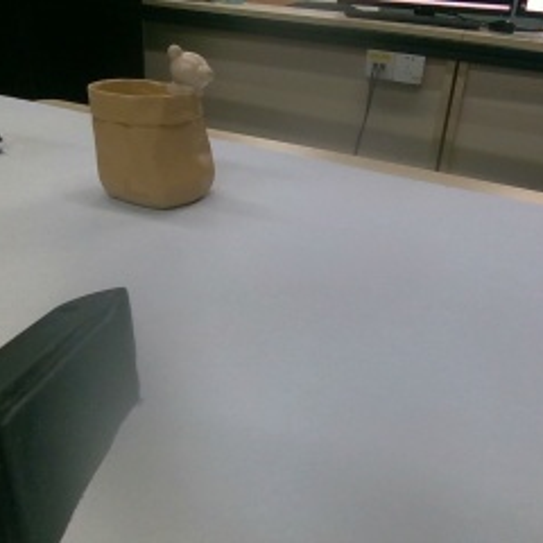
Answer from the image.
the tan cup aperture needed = 0.08 m
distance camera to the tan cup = 0.33 m
